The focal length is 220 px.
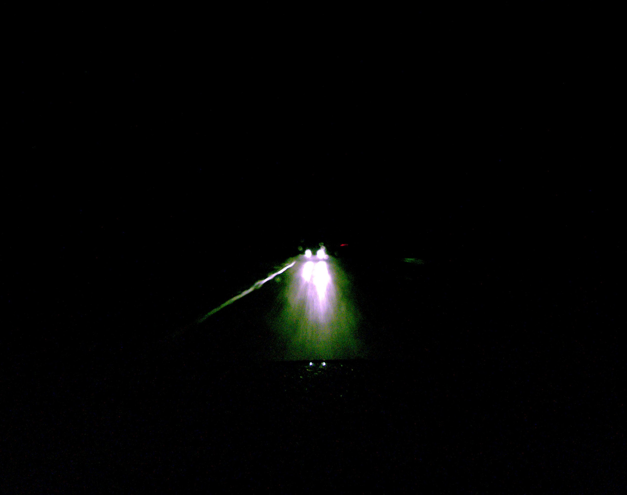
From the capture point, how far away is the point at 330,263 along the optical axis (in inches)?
873

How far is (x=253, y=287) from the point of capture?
9.01m

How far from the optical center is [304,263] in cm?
2289

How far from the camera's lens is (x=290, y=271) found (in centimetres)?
1601

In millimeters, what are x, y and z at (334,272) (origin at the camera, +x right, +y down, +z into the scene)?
(1308, 1478, 14243)

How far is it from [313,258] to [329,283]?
20.4m

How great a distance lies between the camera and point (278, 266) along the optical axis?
17216 millimetres

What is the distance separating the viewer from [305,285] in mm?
10002

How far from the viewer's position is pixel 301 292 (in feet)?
27.4

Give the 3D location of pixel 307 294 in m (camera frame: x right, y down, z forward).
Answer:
(-0.25, 1.60, 8.01)

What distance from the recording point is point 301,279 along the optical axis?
11.8 metres

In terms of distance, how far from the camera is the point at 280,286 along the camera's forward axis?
387 inches

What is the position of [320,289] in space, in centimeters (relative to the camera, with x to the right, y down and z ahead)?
(23, 159, 887)

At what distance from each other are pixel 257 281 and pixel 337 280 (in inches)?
153
